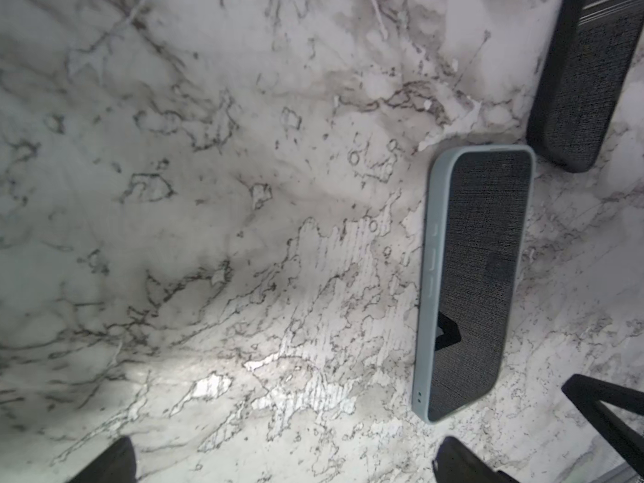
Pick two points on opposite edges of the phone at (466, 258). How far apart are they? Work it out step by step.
Actual size ≈ 15.0 cm
Opposite edges: (440, 419), (486, 145)
Size in the image = √((486 − 440)² + (419 − 145)²) = 278 px
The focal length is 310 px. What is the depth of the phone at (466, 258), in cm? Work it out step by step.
Distance from the camera = focal length × actual size / size in the image = 310 × 15.0 / 278 = 16.7 cm
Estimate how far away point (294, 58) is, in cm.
11.2
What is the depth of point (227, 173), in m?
0.110
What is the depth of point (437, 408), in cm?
18.8
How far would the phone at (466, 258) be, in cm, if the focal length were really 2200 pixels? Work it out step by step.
Distance from the camera = focal length × actual size / size in the image = 2200 × 15.0 / 278 = 118.7 cm
